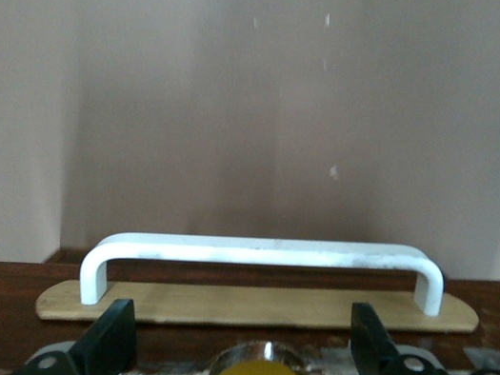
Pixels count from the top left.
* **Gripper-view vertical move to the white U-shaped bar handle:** up
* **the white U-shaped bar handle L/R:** left
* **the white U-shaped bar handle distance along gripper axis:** 3cm
